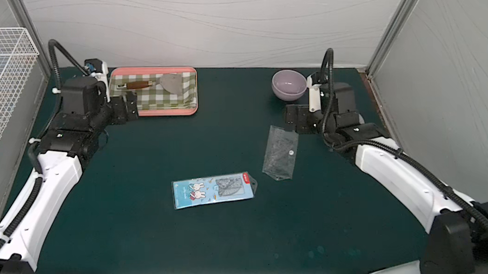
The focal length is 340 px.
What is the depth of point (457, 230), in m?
0.430
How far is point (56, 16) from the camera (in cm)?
107.3
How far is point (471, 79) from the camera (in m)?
0.828
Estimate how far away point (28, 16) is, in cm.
106.7
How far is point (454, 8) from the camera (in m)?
0.886
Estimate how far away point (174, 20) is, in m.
1.113
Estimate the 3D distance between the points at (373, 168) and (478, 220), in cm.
16.6
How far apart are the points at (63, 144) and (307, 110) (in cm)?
53.4
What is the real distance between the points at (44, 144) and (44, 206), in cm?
12.3
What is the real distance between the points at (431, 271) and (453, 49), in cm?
65.5
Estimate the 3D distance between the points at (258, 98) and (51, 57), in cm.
76.5
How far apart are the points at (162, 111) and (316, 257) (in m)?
0.603
